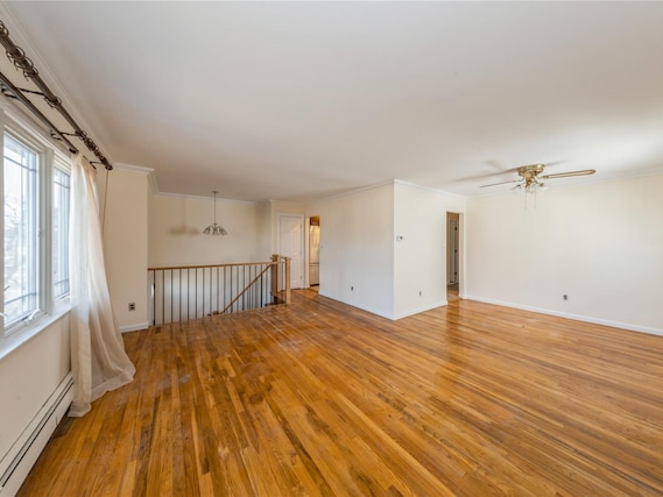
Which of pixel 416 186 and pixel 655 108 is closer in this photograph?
pixel 655 108

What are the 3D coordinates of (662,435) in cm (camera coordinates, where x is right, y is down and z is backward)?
(238, 134, -163)

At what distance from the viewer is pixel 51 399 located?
75.4 inches

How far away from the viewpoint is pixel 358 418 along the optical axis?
1.92 metres

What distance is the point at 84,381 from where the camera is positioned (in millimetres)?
2142

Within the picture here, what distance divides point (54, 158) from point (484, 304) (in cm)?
668

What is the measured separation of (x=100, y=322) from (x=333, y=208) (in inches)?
167

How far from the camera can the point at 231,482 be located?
1443 mm

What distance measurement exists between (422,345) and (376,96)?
2.92m

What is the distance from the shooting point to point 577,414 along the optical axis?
187 centimetres

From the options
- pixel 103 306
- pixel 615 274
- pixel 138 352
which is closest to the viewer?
pixel 103 306

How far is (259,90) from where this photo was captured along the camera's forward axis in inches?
69.4

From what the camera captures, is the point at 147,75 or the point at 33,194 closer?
the point at 147,75

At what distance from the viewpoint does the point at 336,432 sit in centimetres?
179

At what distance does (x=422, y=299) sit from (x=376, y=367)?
2.44 m

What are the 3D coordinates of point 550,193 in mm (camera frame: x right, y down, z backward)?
(4059, -1012, -4314)

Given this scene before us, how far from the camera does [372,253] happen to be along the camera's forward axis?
15.4ft

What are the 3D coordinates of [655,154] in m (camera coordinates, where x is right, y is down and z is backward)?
(3.86, -1.12, -2.70)

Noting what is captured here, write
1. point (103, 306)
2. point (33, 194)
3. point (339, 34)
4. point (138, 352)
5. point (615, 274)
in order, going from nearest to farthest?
1. point (339, 34)
2. point (33, 194)
3. point (103, 306)
4. point (138, 352)
5. point (615, 274)

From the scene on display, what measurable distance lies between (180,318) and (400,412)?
205 inches

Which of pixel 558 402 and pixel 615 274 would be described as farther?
pixel 615 274

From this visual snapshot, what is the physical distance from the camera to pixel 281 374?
2.59m

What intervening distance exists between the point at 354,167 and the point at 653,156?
12.0 feet
